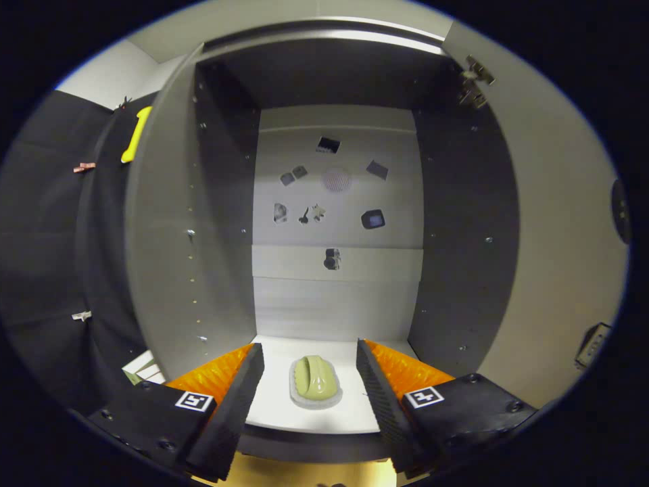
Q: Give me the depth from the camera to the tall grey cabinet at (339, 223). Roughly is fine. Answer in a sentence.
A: Seen from the camera, the tall grey cabinet at (339, 223) lies at a depth of 446 millimetres.
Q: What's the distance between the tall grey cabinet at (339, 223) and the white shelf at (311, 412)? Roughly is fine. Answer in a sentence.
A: The vector from the tall grey cabinet at (339, 223) to the white shelf at (311, 412) has a length of 383 millimetres.
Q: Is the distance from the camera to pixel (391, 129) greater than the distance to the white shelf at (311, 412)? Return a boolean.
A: True
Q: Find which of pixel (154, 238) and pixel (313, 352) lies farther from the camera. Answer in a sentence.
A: Of pixel (154, 238) and pixel (313, 352), the more distant from the viewpoint is pixel (313, 352).
